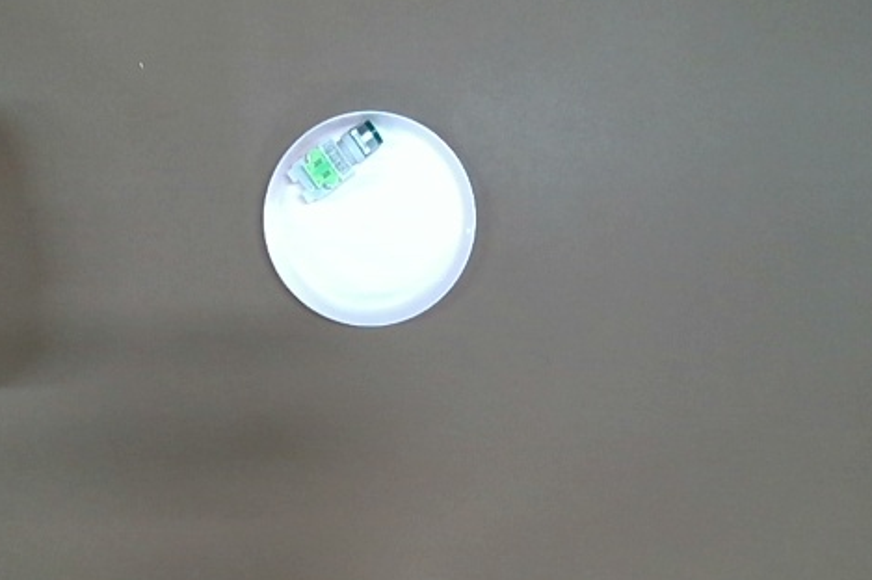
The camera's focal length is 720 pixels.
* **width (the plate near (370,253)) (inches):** 7.3
